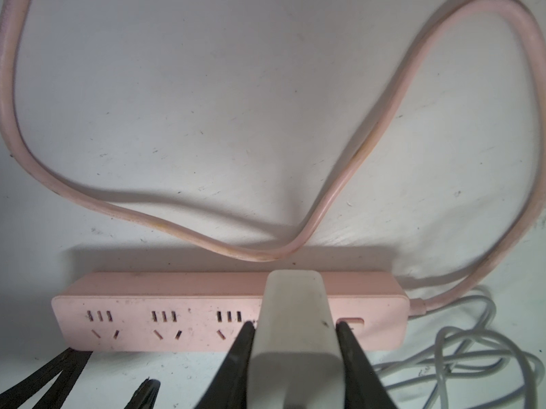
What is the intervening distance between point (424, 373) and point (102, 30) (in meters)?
0.324

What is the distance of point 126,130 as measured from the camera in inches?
5.75

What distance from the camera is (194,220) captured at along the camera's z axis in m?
0.161

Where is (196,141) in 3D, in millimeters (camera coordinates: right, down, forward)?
(-46, -36, 144)

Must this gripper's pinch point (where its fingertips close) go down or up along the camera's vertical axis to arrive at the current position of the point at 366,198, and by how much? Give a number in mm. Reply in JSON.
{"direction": "up", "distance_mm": 53}

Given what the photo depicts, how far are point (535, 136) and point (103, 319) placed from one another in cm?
28.9

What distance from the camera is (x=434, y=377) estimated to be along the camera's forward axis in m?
0.192

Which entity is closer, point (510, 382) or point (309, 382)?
point (309, 382)

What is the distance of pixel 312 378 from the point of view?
0.225ft

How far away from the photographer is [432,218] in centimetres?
14.6

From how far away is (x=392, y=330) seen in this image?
14.7 centimetres

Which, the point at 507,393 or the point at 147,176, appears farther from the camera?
the point at 507,393

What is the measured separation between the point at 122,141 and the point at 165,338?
12.2 cm

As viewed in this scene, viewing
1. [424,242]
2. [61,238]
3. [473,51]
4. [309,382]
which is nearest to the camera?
[309,382]

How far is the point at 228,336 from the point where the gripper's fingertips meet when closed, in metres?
0.078

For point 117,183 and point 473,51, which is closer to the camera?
point 473,51

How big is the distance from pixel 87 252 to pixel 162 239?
5.6 centimetres

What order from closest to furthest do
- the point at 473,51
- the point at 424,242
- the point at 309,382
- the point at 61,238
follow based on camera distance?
the point at 309,382
the point at 473,51
the point at 424,242
the point at 61,238

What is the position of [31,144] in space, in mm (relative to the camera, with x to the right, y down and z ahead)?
(-146, -34, 154)

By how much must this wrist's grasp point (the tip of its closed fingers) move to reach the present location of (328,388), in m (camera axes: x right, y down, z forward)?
(0.007, 0.002, -0.027)

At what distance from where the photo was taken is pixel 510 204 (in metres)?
0.138

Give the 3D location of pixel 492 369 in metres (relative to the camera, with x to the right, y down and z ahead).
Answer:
(0.191, 0.134, 0.184)

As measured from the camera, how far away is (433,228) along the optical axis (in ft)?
0.484

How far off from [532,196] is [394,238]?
91 millimetres

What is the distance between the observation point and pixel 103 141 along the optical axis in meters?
0.149

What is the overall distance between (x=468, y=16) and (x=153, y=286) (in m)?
0.235

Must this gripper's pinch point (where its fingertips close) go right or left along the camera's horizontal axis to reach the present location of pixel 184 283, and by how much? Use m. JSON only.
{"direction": "left", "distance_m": 0.068}
